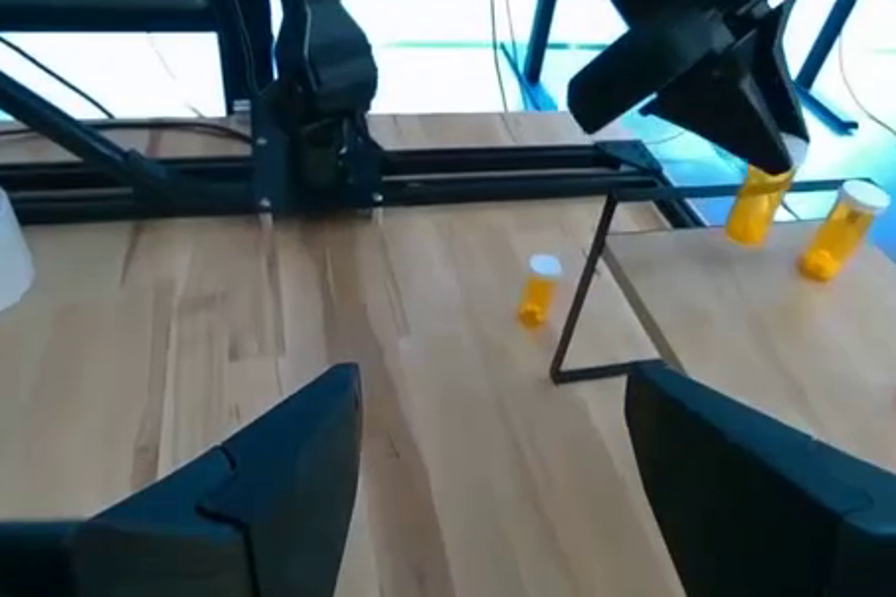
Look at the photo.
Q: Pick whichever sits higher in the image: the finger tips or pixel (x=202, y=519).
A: the finger tips
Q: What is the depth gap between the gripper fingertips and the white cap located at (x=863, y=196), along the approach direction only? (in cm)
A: 26.3
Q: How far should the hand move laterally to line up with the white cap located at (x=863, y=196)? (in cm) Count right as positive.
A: 22.9
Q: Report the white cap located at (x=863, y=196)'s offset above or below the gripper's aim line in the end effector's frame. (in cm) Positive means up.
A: -2.9
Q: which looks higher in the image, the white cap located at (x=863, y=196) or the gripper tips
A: the white cap located at (x=863, y=196)
